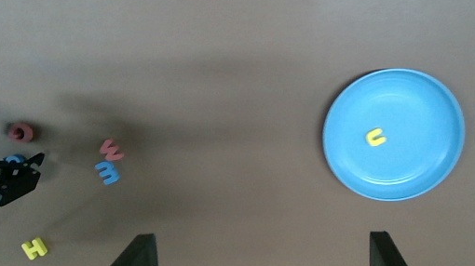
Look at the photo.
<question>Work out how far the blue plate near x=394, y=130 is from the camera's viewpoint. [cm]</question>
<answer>about 52.9 centimeters</answer>
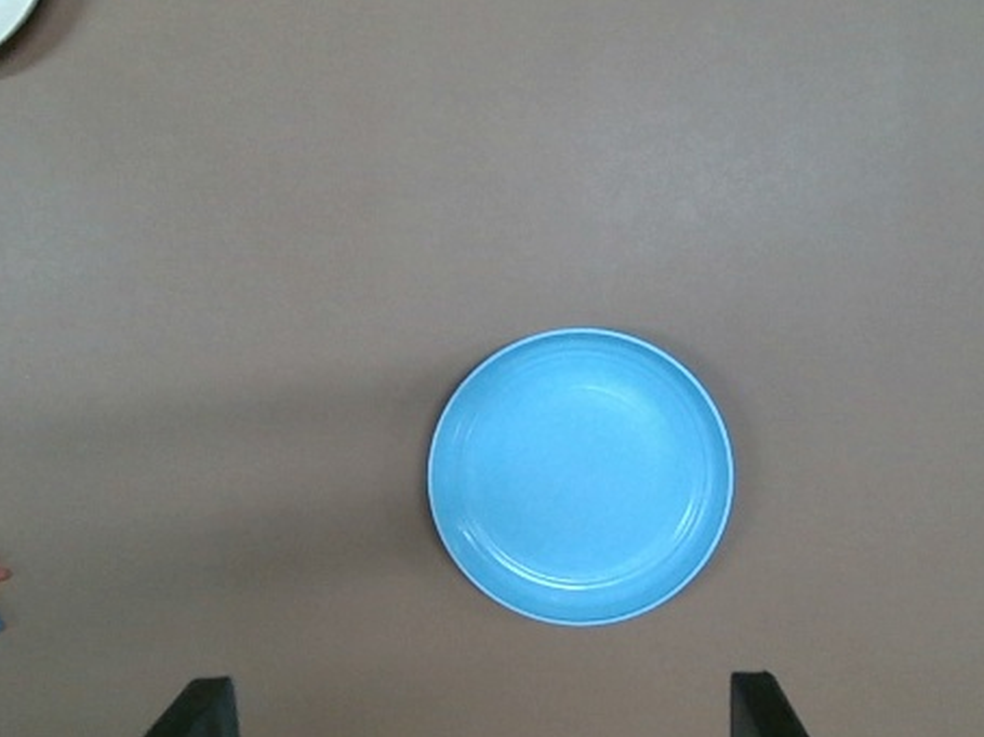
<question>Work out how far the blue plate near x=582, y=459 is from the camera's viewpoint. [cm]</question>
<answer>about 56.0 centimeters</answer>
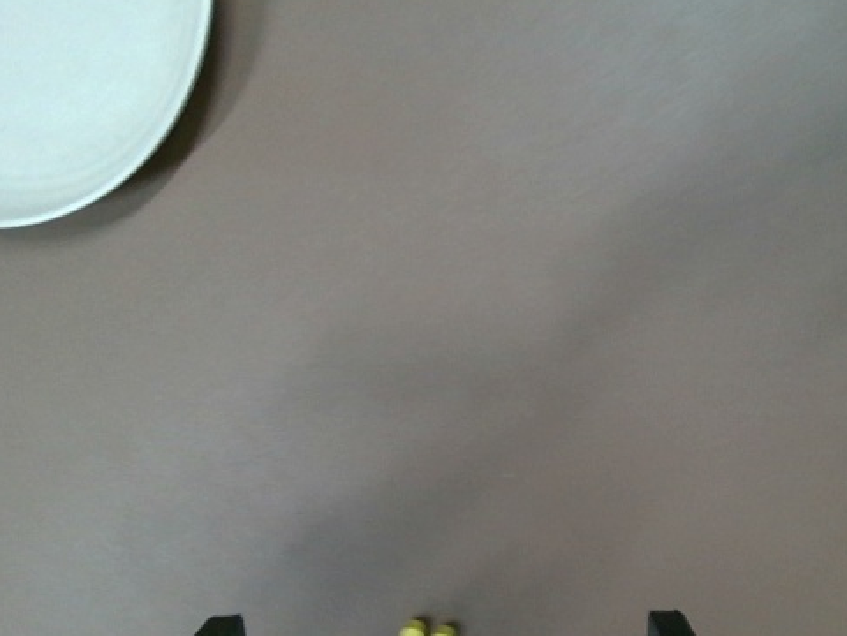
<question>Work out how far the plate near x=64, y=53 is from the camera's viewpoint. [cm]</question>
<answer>about 27.5 centimeters</answer>
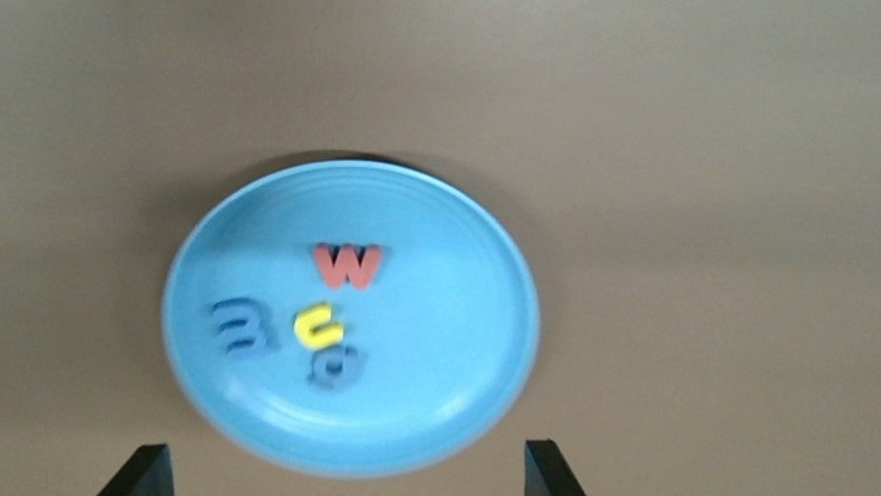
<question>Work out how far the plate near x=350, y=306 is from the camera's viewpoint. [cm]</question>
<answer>about 33.4 centimeters</answer>
